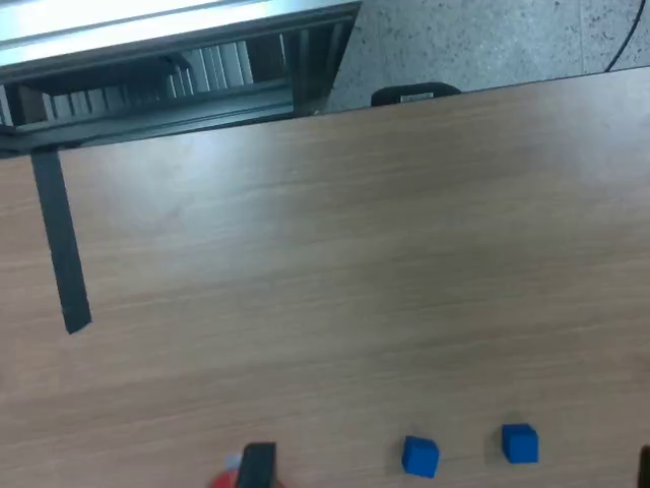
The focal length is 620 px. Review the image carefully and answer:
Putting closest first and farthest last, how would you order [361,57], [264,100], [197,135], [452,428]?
[197,135], [452,428], [264,100], [361,57]

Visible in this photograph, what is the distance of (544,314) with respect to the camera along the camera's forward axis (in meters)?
0.566

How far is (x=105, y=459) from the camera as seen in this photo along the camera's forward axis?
0.563 metres

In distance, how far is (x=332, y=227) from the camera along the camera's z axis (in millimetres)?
550

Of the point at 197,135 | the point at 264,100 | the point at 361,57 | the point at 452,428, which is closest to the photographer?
the point at 197,135

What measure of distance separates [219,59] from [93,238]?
1.991 ft

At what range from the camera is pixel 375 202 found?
1.801ft

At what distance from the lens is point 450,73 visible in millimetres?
1239

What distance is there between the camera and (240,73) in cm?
107.0

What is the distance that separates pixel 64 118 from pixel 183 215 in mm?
623

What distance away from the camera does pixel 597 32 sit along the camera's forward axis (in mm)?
1243

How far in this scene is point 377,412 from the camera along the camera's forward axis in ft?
1.868

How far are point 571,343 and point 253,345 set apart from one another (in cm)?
28.9

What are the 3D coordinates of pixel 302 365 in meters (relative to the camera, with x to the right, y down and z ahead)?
(-0.020, 0.108, 0.562)

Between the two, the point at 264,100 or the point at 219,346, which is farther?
the point at 264,100

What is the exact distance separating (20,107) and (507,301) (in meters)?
0.890

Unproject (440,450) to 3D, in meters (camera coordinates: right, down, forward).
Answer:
(0.107, 0.189, 0.576)

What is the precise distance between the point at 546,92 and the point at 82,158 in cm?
40.4

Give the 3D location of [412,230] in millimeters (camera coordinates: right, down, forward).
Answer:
(79, -14, 553)

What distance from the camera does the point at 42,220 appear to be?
53.9 centimetres

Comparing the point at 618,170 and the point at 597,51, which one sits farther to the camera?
the point at 597,51

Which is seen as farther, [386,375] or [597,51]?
[597,51]

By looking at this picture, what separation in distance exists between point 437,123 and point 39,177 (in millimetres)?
346
